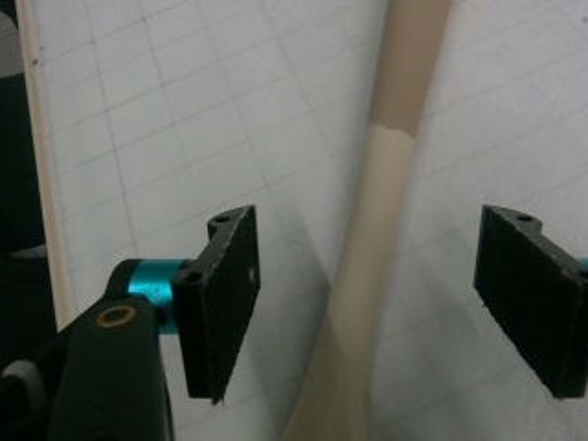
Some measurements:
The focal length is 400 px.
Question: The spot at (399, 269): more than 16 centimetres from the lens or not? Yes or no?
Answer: no

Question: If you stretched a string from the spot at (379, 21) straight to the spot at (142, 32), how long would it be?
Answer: 9.8 centimetres

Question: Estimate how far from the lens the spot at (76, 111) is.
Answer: 16.4 centimetres

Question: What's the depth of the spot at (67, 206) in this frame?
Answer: 14.9 centimetres

